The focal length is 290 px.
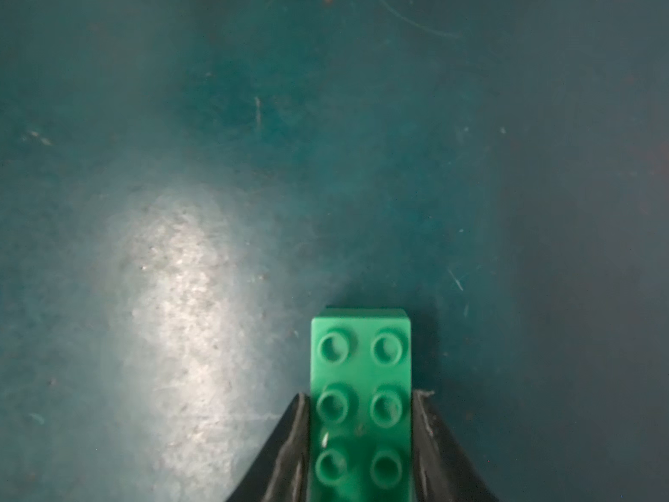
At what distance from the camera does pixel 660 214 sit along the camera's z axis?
11.9cm

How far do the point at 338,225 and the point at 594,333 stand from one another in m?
0.116

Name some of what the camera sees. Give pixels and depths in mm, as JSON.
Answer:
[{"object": "green brick", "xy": [361, 394], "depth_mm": 86}]

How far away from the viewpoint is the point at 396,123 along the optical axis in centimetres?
12.2

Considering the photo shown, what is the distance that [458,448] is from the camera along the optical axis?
0.238 feet

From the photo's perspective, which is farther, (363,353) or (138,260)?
(138,260)

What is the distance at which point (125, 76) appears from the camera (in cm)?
12.4

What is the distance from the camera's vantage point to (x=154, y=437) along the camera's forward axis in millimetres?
116

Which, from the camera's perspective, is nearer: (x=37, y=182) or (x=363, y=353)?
(x=363, y=353)

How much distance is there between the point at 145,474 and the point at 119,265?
77 mm

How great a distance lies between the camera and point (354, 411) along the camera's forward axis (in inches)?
3.37

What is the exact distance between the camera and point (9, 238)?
0.121 meters

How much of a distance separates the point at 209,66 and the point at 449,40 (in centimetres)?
10.5

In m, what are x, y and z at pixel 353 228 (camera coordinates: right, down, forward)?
(0.008, -0.009, 0.120)

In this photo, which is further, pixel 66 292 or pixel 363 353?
pixel 66 292

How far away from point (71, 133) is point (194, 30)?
6.5 centimetres

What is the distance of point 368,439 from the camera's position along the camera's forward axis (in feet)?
0.276

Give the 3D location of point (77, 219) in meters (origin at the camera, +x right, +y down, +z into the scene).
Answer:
(-0.104, -0.012, 0.121)
